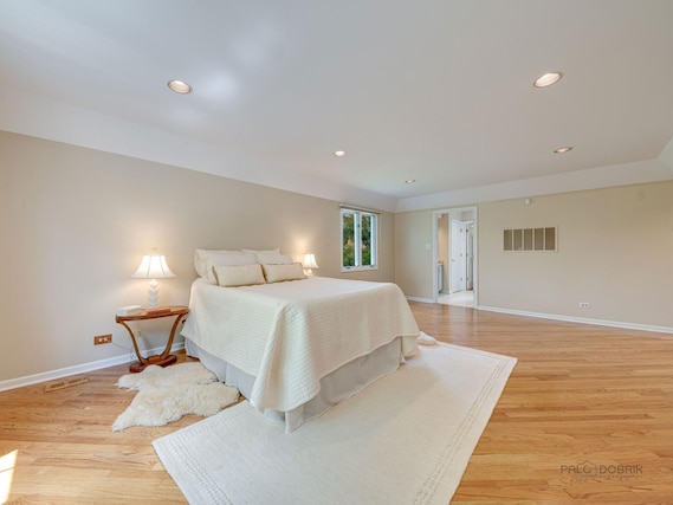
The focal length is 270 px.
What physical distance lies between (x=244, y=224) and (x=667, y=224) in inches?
226

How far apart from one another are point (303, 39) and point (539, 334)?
4359 mm

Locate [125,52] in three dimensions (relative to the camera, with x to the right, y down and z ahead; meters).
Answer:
(-1.36, -1.28, 1.62)

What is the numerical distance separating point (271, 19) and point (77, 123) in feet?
7.12

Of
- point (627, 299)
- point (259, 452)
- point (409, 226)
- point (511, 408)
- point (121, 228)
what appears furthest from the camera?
point (409, 226)

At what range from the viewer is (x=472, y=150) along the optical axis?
340 cm

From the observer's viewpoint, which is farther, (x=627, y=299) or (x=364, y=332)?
(x=627, y=299)

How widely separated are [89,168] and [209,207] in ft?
3.83

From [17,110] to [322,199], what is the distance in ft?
11.8

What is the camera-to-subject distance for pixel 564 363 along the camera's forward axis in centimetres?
278

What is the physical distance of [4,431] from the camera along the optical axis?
151cm

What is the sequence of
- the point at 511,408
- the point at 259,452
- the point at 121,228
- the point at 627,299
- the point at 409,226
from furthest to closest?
the point at 409,226, the point at 627,299, the point at 121,228, the point at 511,408, the point at 259,452

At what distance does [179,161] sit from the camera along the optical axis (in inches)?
115

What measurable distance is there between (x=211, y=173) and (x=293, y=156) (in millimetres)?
1077

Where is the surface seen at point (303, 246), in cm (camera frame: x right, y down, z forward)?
(-58, -10, 442)

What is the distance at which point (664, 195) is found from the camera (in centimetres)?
389

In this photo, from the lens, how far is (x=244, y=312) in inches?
81.1

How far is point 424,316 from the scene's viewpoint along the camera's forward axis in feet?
15.7

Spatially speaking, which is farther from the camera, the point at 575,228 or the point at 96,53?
the point at 575,228

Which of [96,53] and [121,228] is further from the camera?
[121,228]

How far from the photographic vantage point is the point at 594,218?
14.2 feet

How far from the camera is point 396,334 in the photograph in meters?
2.58

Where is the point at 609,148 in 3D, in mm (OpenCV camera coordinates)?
(3291, -1263, 3441)
